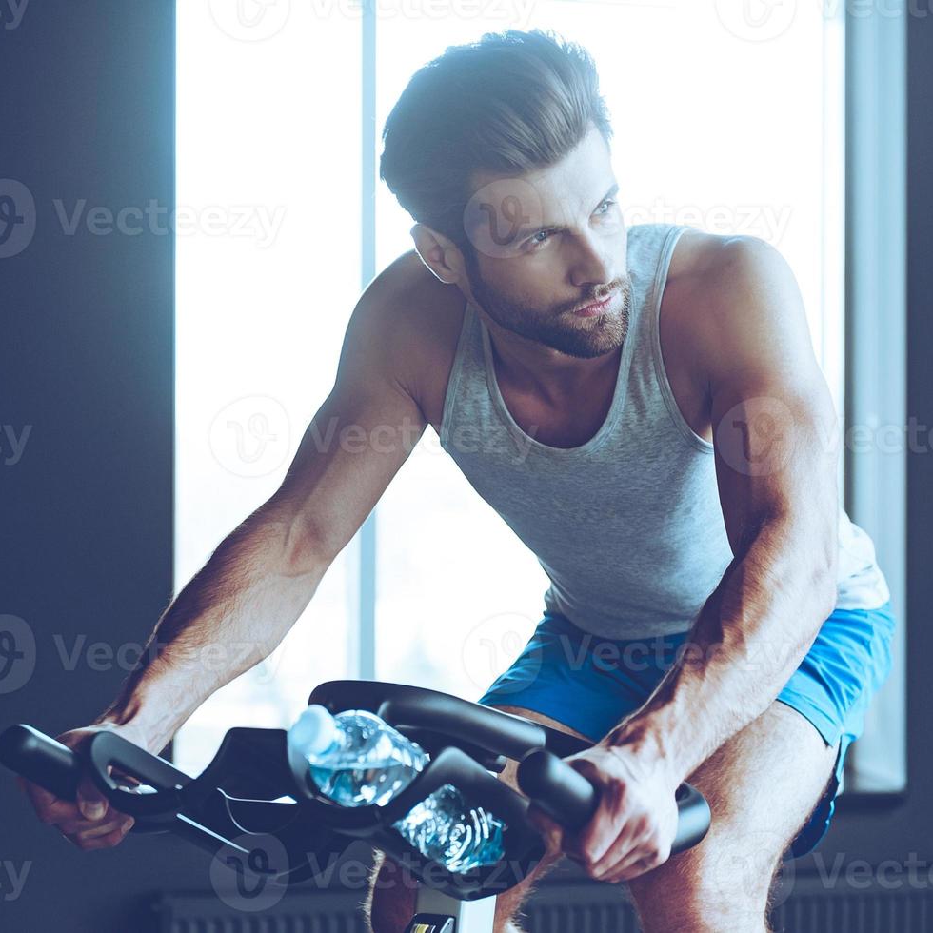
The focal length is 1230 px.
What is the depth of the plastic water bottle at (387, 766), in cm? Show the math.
Endpoints: (295, 720), (496, 863)
Real size ≈ 15.8 cm
Size in pixels = √((496 - 295)² + (863 - 720)²) = 247 px
Distance = focal length × real size / size in pixels = 1230 × 15.8 / 247 = 78.7 cm
